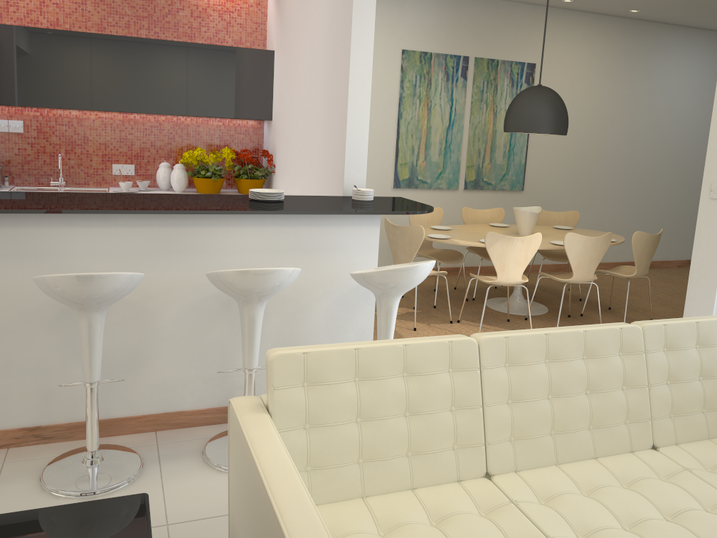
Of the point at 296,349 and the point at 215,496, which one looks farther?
the point at 215,496

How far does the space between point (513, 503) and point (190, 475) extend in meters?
1.59

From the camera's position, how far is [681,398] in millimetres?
2667

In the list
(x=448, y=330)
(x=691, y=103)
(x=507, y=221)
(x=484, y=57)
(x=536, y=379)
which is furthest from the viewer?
(x=691, y=103)

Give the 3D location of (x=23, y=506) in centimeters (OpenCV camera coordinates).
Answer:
(-142, 101, 274)

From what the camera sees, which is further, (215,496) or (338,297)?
(338,297)

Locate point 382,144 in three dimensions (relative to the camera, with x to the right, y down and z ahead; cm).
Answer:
(26, -136, 685)

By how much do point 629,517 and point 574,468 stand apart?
285 millimetres

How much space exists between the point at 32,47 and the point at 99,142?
1.00 metres

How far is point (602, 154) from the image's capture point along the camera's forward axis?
793 cm

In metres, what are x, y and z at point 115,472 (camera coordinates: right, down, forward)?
(-1.12, 0.93, 2.95)

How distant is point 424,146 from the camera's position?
7011 mm

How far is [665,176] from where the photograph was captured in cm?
838

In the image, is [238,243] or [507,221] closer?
[238,243]

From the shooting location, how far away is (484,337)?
7.73ft

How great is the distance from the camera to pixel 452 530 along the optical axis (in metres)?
2.01

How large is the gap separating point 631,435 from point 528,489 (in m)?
0.59

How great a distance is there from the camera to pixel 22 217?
9.76 feet

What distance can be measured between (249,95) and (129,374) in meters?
3.38

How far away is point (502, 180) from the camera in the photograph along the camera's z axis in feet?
24.5

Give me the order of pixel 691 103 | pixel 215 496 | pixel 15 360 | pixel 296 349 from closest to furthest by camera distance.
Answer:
pixel 296 349 < pixel 215 496 < pixel 15 360 < pixel 691 103

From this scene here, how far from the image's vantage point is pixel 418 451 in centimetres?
223

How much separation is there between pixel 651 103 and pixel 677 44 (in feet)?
2.72
